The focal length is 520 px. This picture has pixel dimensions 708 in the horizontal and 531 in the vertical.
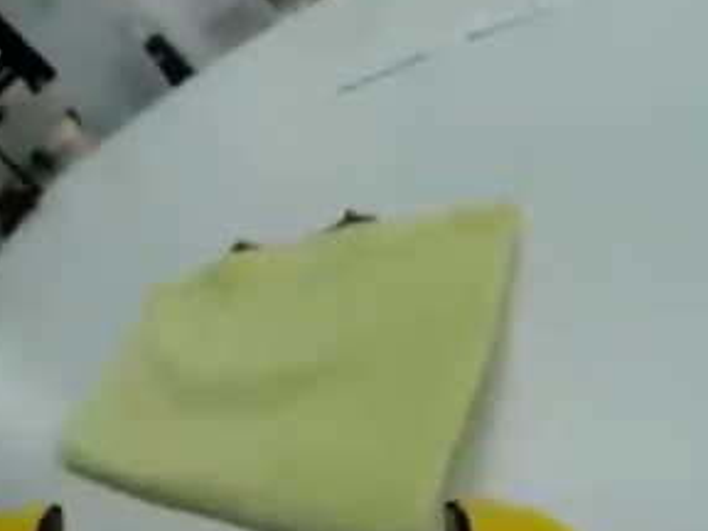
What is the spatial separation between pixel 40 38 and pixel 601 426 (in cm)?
373.8

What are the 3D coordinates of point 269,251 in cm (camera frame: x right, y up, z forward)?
(-6.8, 1.1, 41.9)

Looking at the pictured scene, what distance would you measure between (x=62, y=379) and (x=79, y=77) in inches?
125.64

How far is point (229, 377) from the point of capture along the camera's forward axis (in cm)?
33.1

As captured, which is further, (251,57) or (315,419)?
(251,57)

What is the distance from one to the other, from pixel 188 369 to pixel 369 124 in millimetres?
289

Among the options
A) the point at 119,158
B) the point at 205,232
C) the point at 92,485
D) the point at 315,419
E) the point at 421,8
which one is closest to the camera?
the point at 315,419

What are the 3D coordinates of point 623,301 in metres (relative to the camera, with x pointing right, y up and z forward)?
(0.128, -0.015, 0.222)

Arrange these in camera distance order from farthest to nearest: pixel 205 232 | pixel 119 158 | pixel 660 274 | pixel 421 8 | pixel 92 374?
pixel 119 158 > pixel 421 8 > pixel 205 232 > pixel 92 374 > pixel 660 274

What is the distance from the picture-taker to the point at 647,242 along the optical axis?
9.17 inches

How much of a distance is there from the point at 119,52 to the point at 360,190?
3.013 m

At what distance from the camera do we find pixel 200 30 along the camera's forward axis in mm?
2738

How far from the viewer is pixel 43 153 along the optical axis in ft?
14.977

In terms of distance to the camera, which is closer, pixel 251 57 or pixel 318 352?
pixel 318 352

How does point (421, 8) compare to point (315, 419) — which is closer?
point (315, 419)

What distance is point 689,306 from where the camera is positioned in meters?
0.197

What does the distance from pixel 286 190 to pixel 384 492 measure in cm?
35.3

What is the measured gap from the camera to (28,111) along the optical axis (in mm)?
4263

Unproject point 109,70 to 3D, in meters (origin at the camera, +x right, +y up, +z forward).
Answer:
(-1.495, 1.267, 2.880)

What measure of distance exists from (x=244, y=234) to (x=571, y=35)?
356 mm

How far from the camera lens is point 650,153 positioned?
0.875 ft

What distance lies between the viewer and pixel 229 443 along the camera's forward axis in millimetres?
281

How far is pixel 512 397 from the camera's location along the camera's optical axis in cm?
22.3
